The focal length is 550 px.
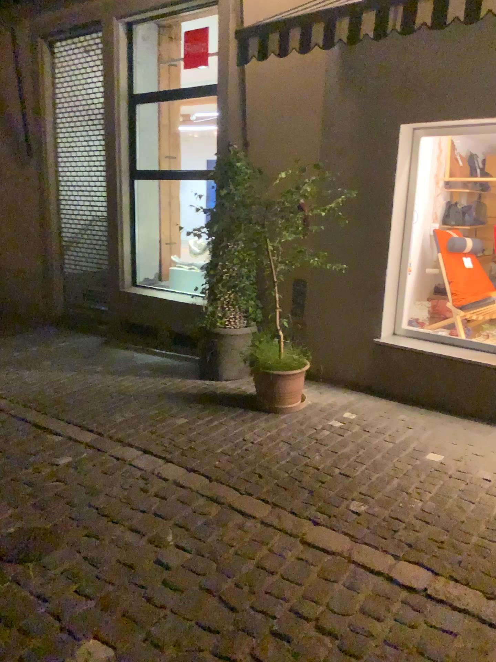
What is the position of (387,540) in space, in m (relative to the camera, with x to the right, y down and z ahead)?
(0.70, 1.08, 2.75)

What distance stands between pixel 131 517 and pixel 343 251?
293cm

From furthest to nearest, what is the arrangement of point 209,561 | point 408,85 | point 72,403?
point 72,403
point 408,85
point 209,561

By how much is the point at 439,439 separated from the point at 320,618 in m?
1.91

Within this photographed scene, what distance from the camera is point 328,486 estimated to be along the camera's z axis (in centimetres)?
325

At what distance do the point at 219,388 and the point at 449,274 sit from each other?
2.23m

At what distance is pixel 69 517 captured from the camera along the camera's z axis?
115 inches

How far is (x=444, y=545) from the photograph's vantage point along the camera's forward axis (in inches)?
106

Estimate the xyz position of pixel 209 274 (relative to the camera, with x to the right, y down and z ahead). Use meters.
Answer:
(-0.31, -0.41, 4.52)

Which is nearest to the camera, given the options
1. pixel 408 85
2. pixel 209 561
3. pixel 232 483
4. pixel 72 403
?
pixel 209 561

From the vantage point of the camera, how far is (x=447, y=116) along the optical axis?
13.5 ft

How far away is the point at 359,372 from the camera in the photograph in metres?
4.88

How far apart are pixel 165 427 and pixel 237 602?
1.95m

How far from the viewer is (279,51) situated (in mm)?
3545

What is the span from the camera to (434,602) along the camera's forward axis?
2.32 metres

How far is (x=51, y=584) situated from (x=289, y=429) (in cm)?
206

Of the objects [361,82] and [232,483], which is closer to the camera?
[232,483]

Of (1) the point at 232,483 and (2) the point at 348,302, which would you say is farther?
(2) the point at 348,302

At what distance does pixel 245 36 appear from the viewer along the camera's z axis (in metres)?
3.72

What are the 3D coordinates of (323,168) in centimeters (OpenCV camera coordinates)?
(66, -135, 478)

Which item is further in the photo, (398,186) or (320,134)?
(320,134)

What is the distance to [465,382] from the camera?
4227mm

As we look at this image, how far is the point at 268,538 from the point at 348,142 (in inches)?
131
